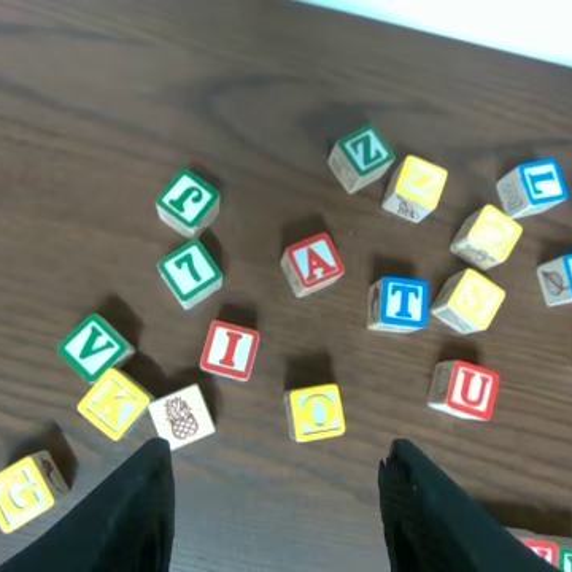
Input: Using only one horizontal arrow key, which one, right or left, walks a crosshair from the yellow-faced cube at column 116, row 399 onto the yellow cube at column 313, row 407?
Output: right
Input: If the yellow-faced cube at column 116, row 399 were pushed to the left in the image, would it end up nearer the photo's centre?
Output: no
